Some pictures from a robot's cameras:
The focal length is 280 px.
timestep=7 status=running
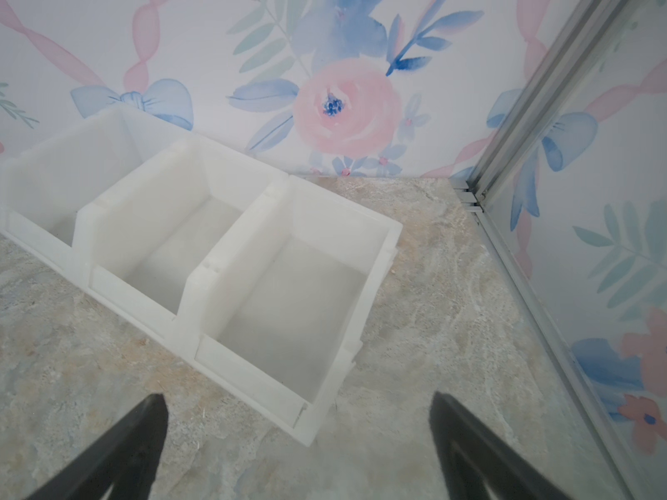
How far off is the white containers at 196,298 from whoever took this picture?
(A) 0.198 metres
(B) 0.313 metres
A
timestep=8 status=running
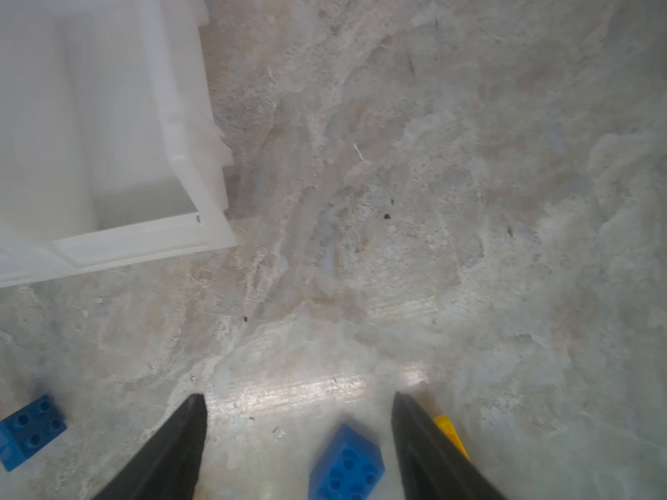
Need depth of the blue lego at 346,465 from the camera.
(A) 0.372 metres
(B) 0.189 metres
B
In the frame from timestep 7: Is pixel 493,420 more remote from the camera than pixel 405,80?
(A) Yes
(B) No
B
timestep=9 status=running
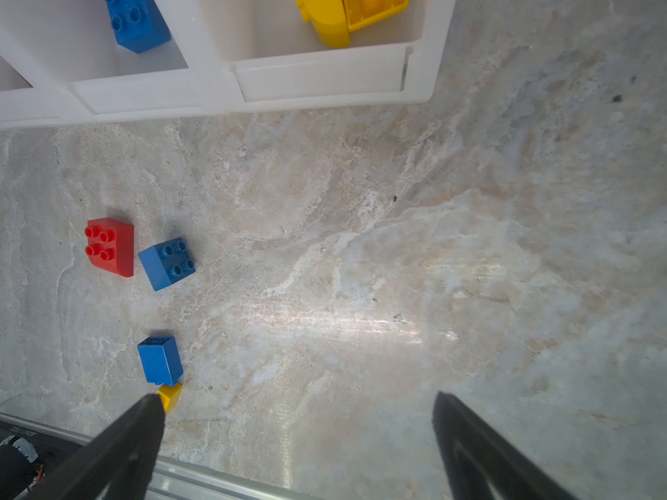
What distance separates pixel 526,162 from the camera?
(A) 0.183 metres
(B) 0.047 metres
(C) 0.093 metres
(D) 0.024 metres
A
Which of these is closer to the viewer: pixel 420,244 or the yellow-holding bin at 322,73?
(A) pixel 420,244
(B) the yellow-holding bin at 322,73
B
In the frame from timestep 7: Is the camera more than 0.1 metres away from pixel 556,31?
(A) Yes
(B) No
A
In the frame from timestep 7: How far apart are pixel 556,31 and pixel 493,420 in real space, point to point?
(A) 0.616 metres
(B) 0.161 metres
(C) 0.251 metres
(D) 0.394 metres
D
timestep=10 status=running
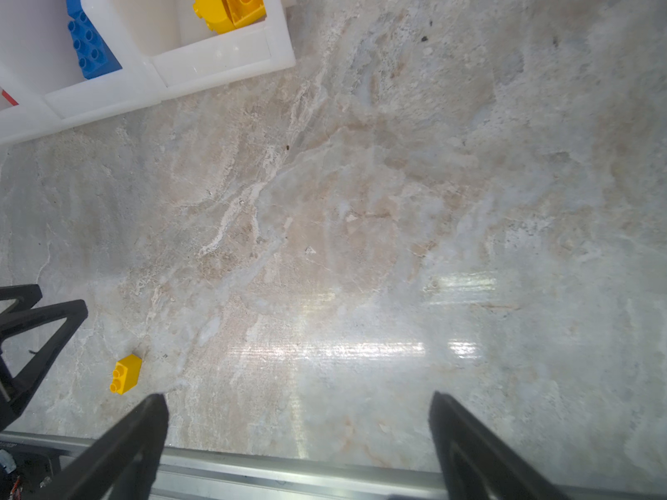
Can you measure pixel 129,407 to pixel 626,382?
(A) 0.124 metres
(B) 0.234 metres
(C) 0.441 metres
C
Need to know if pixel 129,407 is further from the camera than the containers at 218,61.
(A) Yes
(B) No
A
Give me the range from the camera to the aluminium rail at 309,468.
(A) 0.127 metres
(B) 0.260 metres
B
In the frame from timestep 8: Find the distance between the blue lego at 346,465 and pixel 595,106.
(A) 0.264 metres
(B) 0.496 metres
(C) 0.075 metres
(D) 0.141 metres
A
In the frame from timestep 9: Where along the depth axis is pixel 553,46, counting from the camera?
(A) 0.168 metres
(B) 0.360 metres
A
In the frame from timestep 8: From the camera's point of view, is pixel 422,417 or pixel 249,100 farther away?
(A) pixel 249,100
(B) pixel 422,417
A
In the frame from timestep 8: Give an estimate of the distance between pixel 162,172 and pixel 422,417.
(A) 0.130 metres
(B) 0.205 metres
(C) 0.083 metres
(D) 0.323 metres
B
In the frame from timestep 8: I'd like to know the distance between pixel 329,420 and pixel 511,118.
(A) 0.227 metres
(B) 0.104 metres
A
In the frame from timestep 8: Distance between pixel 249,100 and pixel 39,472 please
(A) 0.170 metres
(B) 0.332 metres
B
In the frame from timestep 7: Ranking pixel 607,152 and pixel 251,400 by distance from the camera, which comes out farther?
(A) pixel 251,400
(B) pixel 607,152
B
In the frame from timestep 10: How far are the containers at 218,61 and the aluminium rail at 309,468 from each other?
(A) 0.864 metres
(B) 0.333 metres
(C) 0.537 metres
B
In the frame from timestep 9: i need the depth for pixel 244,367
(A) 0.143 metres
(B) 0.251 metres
B
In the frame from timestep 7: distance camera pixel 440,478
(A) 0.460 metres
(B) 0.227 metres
B
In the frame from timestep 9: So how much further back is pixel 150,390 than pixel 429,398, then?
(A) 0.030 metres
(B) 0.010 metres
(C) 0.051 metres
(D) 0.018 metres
C
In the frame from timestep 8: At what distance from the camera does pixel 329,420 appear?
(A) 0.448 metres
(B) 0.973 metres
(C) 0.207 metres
C
